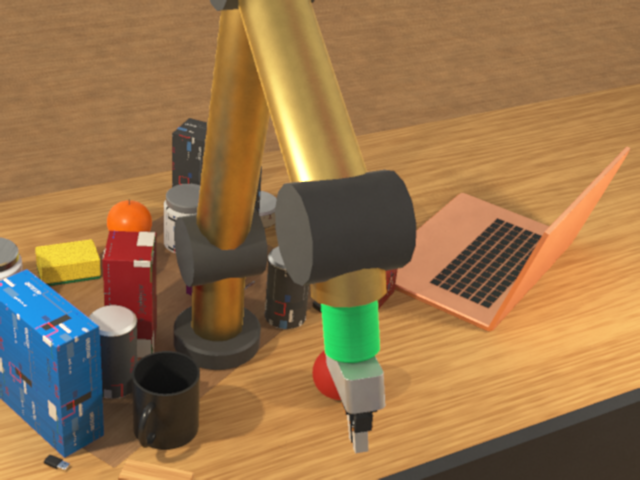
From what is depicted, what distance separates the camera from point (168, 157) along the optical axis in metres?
3.287

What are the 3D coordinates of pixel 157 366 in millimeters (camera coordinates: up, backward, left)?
(-174, -1454, 223)

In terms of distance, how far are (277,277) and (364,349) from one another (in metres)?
0.555

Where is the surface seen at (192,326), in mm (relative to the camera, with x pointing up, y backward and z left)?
(-130, -1588, 191)

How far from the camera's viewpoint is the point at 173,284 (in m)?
1.735

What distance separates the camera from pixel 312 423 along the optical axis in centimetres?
149.2

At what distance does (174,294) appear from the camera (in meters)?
1.713

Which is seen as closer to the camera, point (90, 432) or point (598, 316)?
point (90, 432)

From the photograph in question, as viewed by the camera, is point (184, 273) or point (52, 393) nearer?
point (52, 393)

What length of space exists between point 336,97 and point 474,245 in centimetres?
85.7

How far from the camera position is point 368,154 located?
2155mm

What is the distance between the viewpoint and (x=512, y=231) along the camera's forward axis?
6.336 feet

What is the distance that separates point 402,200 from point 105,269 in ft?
1.991

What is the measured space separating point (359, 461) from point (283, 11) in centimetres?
63.9

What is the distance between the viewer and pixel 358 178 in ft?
3.374

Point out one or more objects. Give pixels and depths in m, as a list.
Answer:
- laptop (490, 254): 1.863 m

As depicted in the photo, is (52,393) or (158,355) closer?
(52,393)

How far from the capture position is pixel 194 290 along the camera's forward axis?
1.544 metres
